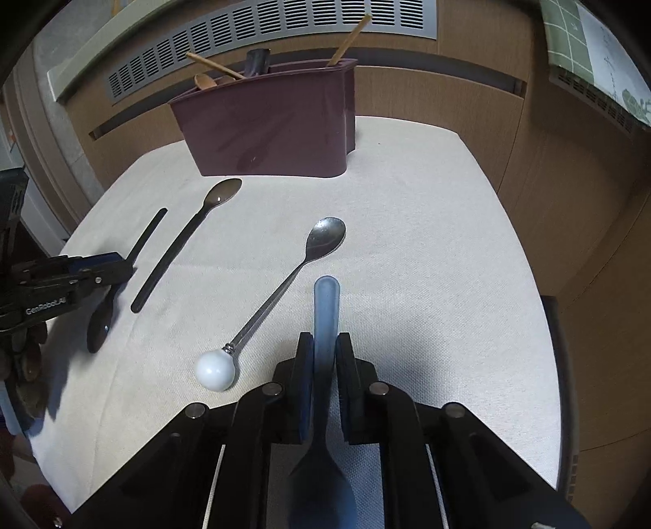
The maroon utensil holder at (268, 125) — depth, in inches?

7.4 in.

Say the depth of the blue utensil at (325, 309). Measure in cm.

14.0 cm.

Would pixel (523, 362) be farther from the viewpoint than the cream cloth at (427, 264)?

No.

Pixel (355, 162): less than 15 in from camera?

Yes.

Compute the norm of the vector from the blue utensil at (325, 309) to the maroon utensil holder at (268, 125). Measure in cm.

16.6 cm.

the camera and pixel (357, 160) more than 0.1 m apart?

Yes.

